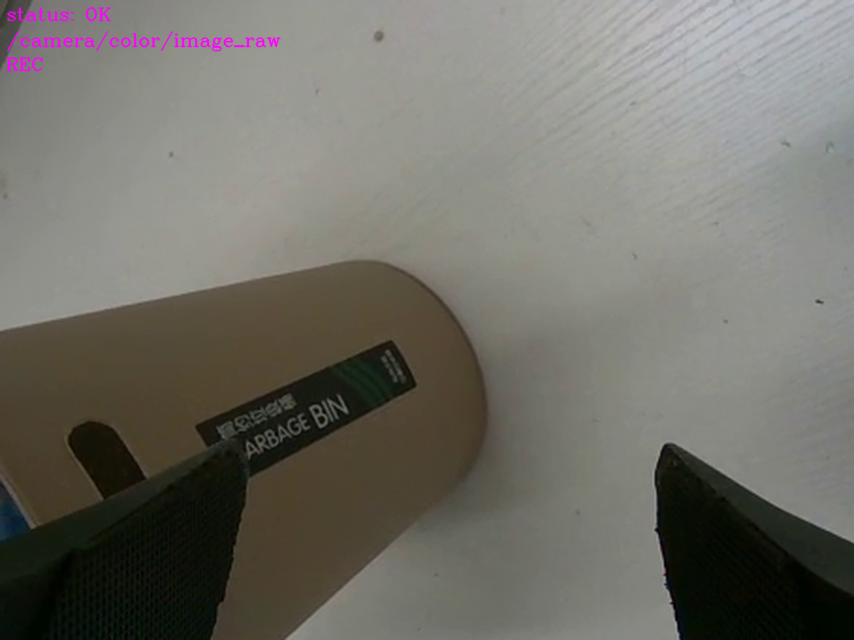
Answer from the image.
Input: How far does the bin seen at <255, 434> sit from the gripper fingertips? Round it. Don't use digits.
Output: Seventeen centimetres
